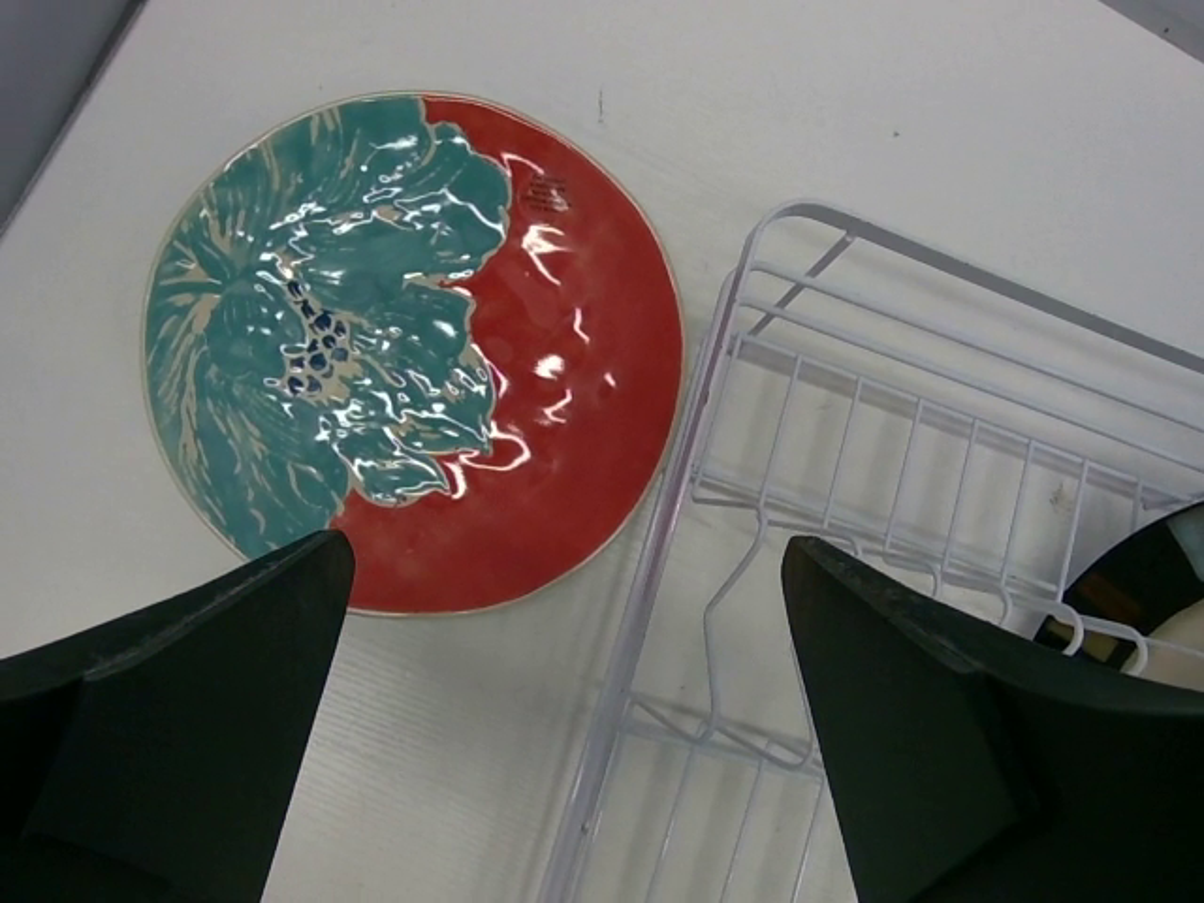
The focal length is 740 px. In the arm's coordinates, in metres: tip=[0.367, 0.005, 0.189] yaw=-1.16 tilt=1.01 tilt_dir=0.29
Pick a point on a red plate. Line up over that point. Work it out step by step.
Red plate: pixel (546, 396)
Where the gripper would land: (513, 548)
Error right in the image ≈ 0.013 m
Error up in the image ≈ 0.063 m
Image right, in the arm's axes = (cos(yaw), sin(yaw)) = (cos(-1.16), sin(-1.16)) = (0.399, -0.917)
Image up, in the arm's axes = (-sin(yaw), cos(yaw)) = (0.917, 0.399)
Move = error right × image right + error up × image up = 0.013 × (0.399, -0.917) + 0.063 × (0.917, 0.399) = (0.063, 0.013) m
New position = tip + move = (0.367, 0.005) + (0.063, 0.013) = (0.430, 0.018) m
Length of the move = √(0.063² + 0.013²) = 0.064 m
Lined up before moving (within 0.02 m)? 0.064 ≥ 0.02, so no
